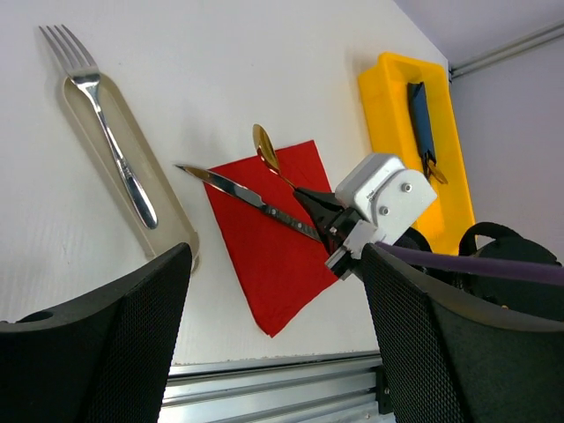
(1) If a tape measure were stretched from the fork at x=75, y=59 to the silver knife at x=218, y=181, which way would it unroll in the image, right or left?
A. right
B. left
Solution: A
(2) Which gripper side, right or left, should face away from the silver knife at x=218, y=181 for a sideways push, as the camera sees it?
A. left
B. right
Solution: B
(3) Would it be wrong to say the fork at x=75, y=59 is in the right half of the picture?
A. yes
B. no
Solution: A
